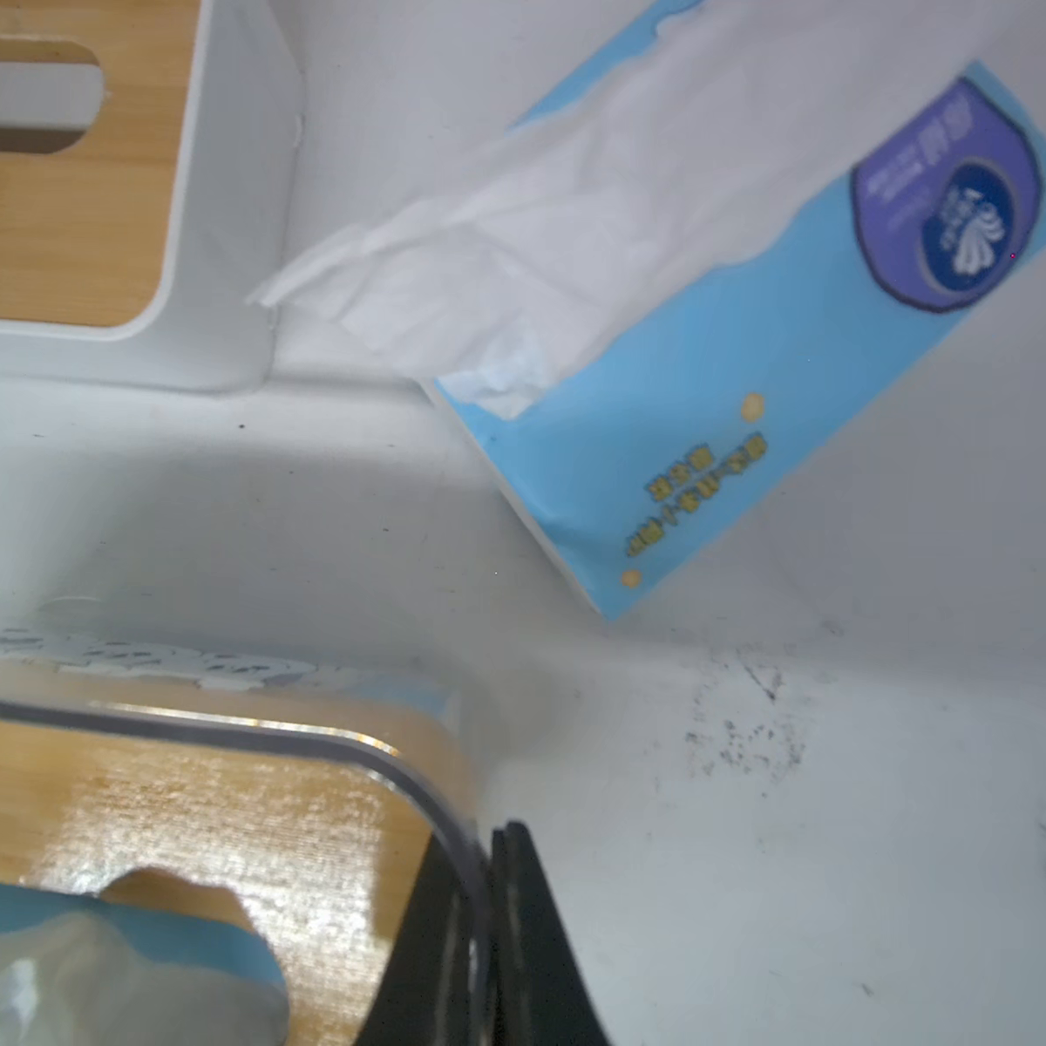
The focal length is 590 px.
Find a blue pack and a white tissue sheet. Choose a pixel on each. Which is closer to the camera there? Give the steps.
Blue pack: pixel (656, 444), depth ≈ 12.3 cm
White tissue sheet: pixel (569, 281), depth ≈ 8.5 cm
Depths: 8.5 < 12.3
Closer to the camera: white tissue sheet
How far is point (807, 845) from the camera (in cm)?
17.2
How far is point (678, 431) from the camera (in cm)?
12.2
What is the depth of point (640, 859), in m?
0.176
